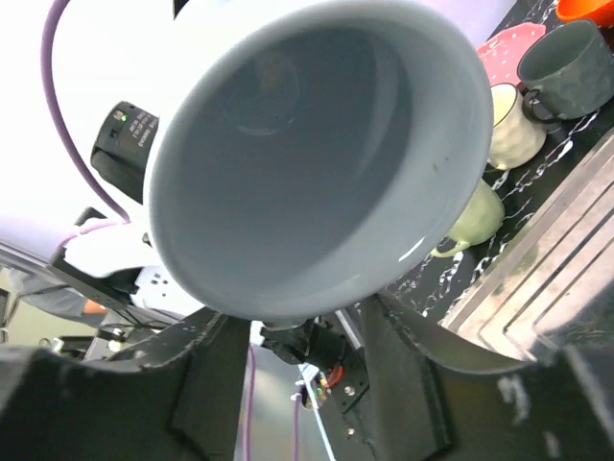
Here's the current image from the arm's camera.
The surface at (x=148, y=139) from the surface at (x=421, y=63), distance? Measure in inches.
9.0 inches
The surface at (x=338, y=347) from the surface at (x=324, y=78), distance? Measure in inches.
20.7 inches
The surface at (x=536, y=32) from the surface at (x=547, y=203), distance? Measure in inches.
13.7 inches
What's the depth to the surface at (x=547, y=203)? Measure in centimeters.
45.1 centimeters
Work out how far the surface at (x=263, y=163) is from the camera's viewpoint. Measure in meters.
0.135 meters
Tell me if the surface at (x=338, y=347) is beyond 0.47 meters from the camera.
Yes
